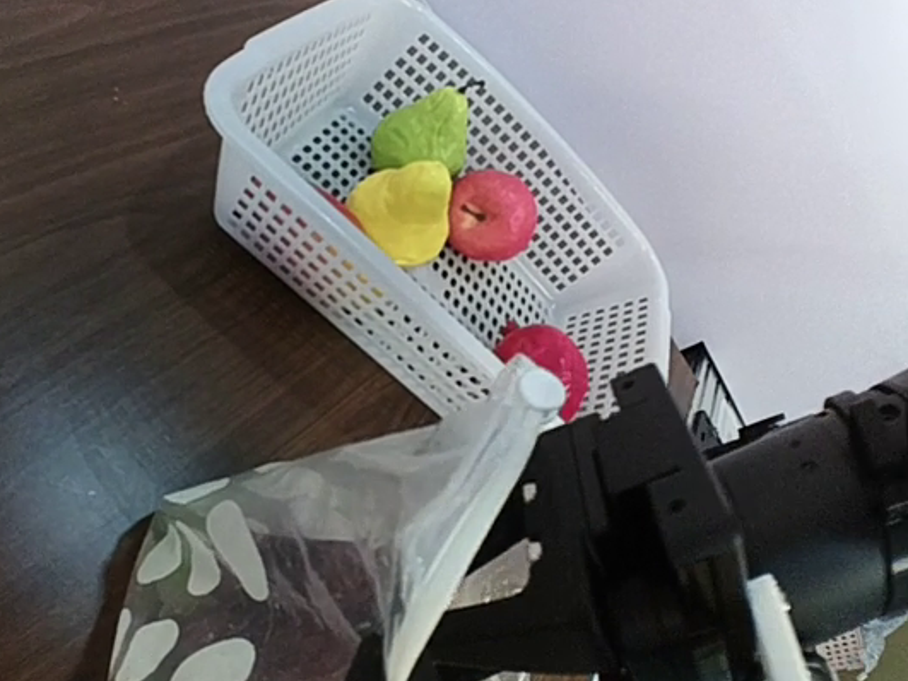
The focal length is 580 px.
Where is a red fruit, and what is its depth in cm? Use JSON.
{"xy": [495, 209], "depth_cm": 41.3}
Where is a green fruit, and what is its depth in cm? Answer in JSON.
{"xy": [426, 129], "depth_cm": 39.3}
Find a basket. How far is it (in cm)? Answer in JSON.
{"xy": [296, 103], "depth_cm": 36.2}
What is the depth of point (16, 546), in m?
0.214
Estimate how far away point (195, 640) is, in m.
0.202
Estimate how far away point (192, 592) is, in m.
0.214
